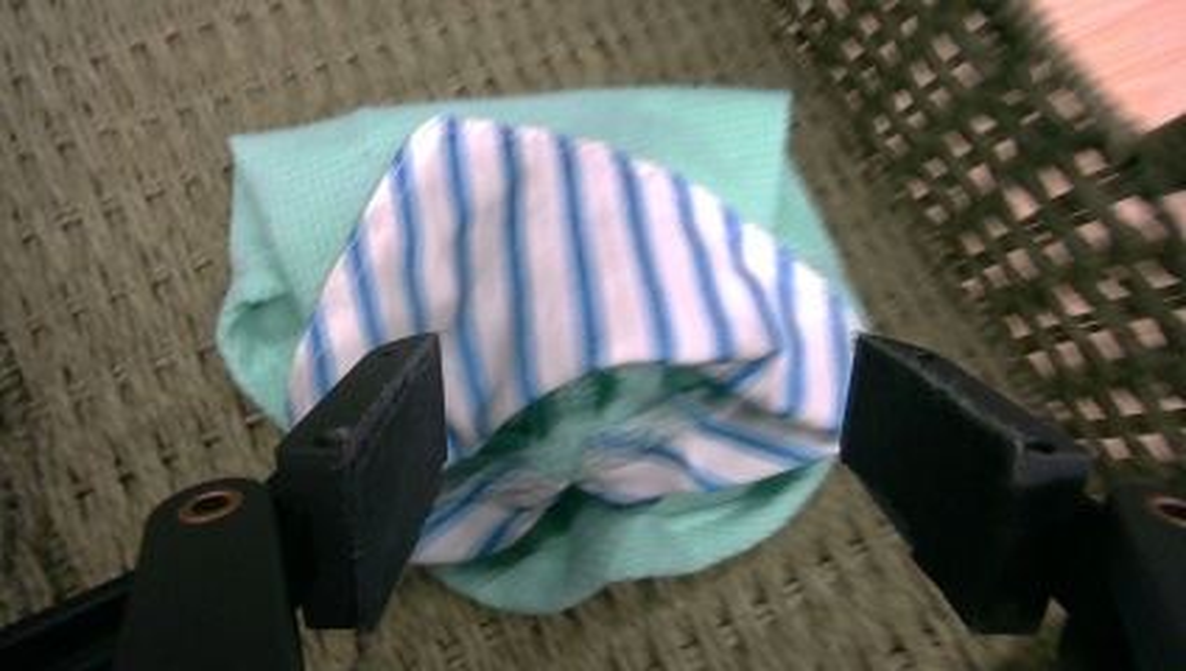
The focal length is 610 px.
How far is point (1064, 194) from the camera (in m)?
0.14
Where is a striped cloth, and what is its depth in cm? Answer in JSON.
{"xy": [644, 331], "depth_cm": 12.4}
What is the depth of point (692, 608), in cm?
16.0
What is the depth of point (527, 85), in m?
0.19
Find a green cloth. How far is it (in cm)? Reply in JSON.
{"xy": [709, 132], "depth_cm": 16.6}
